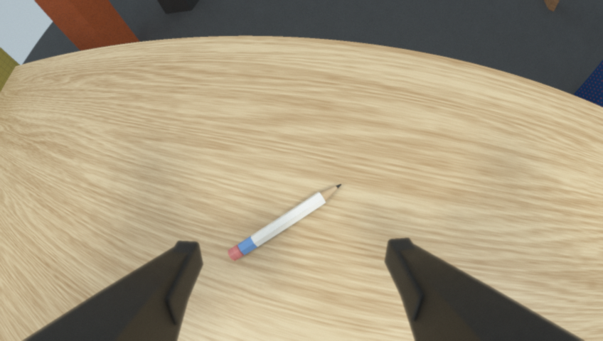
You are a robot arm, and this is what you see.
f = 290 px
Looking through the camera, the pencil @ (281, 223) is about 19.4 centimetres away.
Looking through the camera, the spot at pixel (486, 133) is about 20.3 centimetres away.
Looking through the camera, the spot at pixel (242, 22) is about 160.4 centimetres away.
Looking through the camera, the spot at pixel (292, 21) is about 153.0 centimetres away.
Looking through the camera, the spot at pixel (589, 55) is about 115.1 centimetres away.
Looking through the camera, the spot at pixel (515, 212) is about 17.6 centimetres away.
